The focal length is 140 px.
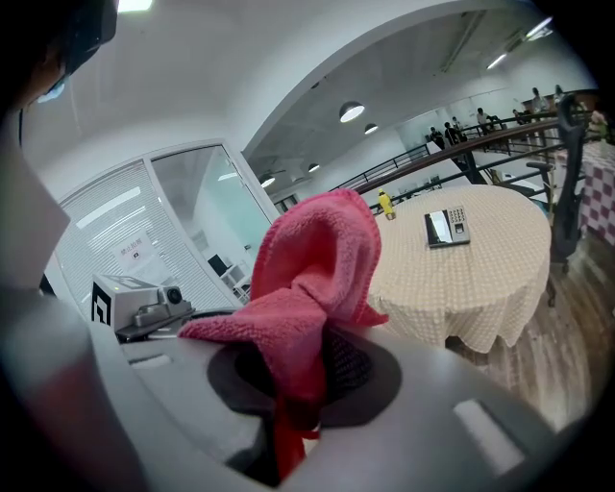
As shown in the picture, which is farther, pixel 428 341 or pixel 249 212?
pixel 249 212

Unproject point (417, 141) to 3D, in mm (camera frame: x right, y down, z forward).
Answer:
(5127, -4869, 4983)

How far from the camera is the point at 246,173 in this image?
1850mm

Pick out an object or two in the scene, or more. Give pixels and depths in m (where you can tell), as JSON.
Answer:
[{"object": "pink cloth", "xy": [308, 289]}, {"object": "small yellow bottle", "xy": [386, 203], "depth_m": 0.933}, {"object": "round worktop", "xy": [480, 279]}]

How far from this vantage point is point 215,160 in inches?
73.22

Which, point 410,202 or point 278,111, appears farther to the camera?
point 278,111

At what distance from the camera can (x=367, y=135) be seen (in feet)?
18.770

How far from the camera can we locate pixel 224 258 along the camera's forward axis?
3685 millimetres

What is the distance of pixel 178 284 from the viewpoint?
104.3 cm

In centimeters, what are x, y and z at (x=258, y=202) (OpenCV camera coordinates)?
(-70.5, -60.3, 192.8)

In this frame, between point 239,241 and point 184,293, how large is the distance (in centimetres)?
173.5

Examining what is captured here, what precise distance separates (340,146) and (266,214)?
6.198 m

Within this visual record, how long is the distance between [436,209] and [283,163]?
5.760m

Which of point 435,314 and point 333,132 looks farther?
point 333,132

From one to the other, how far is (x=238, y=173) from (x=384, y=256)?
2069 mm

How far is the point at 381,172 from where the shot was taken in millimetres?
6380

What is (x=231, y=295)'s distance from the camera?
1396 millimetres

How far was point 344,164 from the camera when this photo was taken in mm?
6923
